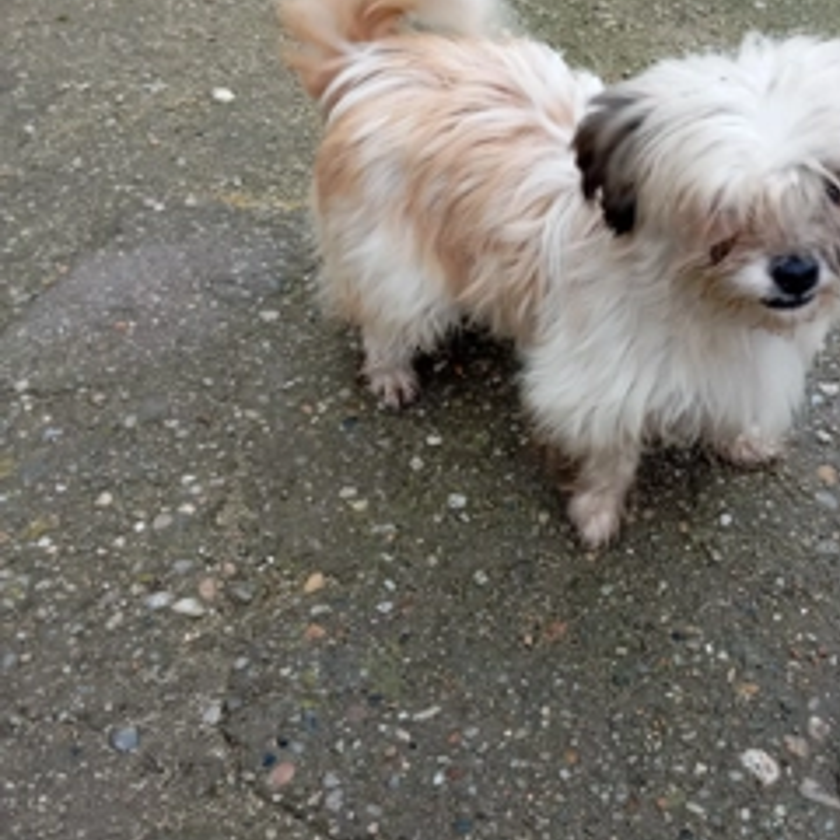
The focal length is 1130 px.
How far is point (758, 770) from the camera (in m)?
0.816
